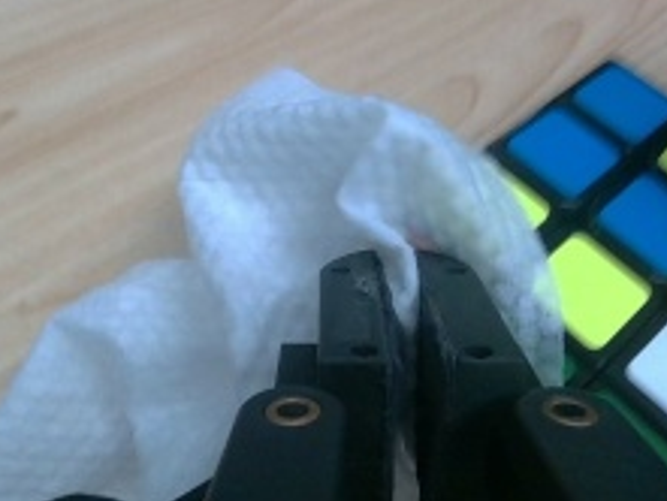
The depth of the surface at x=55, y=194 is 0.165 m.
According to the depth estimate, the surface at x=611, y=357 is 0.092 m from the camera.
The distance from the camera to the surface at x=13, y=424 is 0.111 m.
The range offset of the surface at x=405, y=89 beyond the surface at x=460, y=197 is 0.106 m.
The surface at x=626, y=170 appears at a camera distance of 0.107 m.
